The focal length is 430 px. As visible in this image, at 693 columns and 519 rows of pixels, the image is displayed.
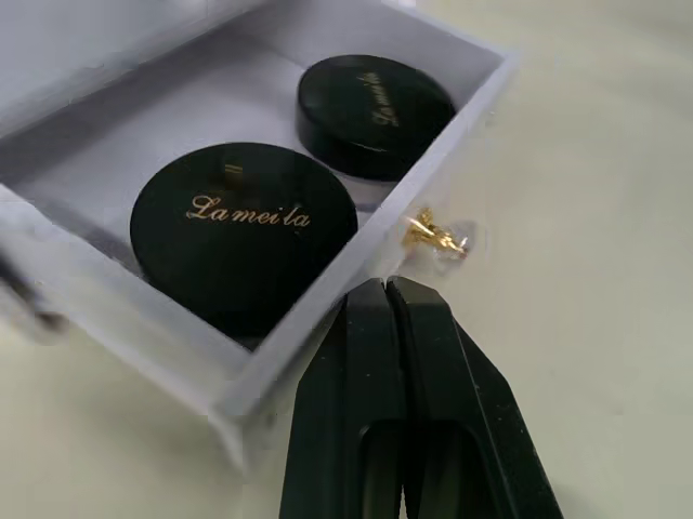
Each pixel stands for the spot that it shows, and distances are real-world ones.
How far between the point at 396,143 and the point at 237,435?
0.095 m

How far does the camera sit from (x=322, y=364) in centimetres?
6.5

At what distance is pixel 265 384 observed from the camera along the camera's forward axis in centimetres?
6.5

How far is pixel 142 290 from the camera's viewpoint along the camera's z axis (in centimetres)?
7.4

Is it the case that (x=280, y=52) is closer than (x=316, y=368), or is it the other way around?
(x=316, y=368)

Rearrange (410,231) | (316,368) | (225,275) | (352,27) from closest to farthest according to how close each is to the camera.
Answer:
(316,368) < (225,275) < (410,231) < (352,27)

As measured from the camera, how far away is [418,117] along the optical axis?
13.9 centimetres

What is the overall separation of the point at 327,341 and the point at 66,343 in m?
0.093

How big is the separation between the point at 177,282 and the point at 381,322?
0.046 m

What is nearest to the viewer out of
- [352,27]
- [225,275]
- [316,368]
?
[316,368]

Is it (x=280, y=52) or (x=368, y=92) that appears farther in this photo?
(x=280, y=52)

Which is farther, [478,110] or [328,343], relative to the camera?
[478,110]

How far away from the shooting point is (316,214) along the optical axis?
10.6 centimetres

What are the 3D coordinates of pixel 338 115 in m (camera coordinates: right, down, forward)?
(-0.002, -0.045, 0.135)

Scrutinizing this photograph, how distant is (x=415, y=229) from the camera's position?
11.8 centimetres

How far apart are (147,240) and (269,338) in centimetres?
4.5

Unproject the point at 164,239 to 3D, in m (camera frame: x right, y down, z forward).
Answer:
(-0.041, -0.004, 0.096)

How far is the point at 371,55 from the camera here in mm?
154

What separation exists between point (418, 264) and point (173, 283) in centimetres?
8.6

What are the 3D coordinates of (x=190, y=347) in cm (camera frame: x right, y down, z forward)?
(-2.6, 1.5, 7.0)

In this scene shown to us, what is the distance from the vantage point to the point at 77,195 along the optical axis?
0.126 metres

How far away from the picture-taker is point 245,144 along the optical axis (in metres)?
0.116

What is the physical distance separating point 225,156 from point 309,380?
72 mm
